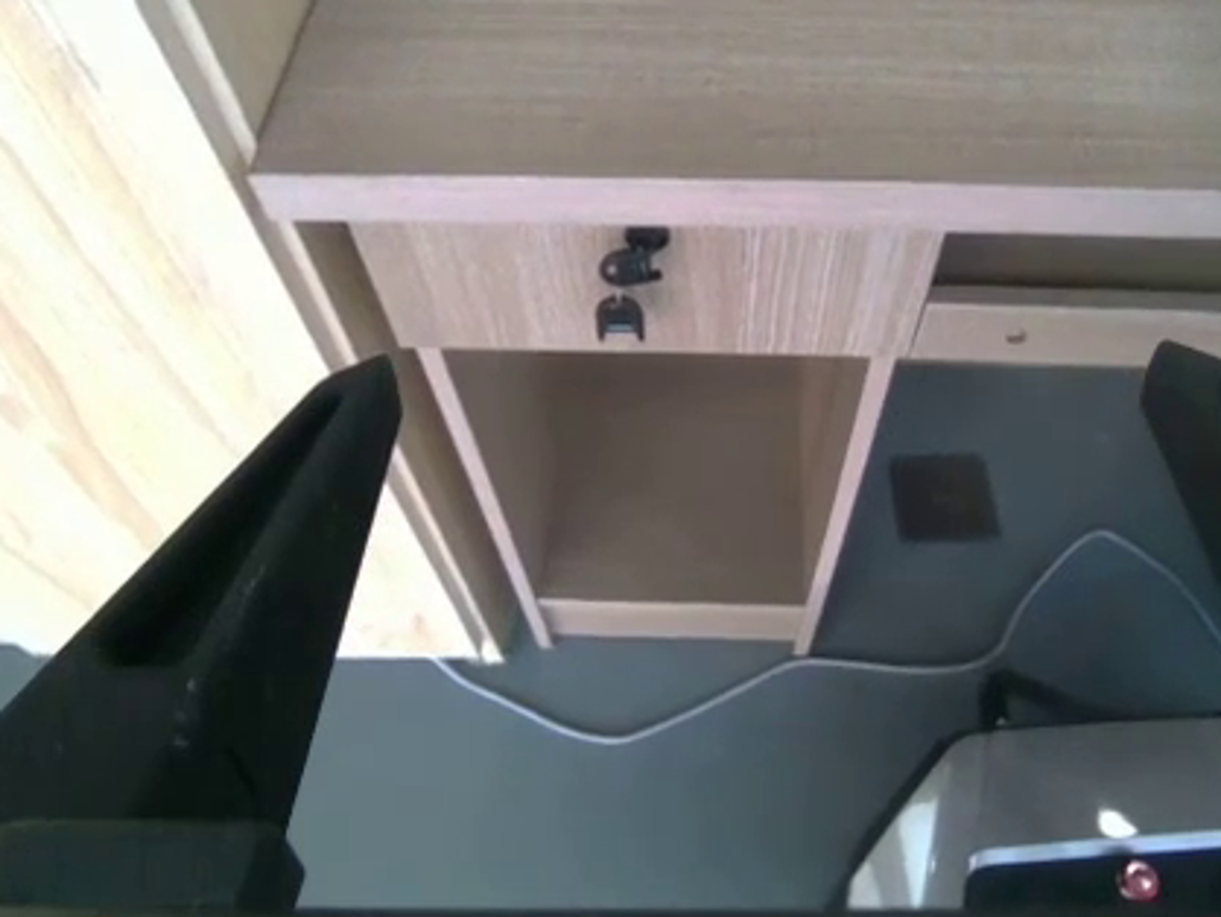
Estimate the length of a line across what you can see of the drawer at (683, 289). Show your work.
True size ≈ 29.9 cm
Edge pixels: (374, 286), (923, 293)
Apparent size = √((923 - 374)² + (293 - 286)²) = 549 px
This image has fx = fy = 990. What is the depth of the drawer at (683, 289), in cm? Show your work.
Depth = focal length × true size / apparent size = 990 × 29.9 / 549 = 53.9 cm
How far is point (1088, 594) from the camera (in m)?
1.136
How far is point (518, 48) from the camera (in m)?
0.501
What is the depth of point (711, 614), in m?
1.017
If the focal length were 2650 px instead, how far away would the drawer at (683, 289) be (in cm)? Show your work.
Depth = focal length × true size / apparent size = 2650 × 29.9 / 549 = 144.3 cm
